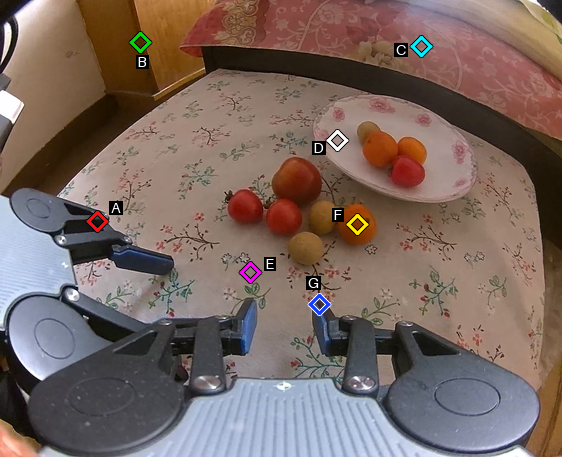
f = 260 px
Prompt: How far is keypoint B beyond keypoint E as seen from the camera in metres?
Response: Around 0.33 metres.

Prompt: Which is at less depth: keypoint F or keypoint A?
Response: Keypoint A.

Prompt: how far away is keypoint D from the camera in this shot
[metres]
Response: Around 0.27 metres.

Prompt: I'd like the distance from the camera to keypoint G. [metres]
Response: Around 0.13 metres.

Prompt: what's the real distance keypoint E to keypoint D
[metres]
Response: Around 0.17 metres.

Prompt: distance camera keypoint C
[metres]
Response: Around 0.25 metres.

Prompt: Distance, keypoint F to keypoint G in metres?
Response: Around 0.09 metres.

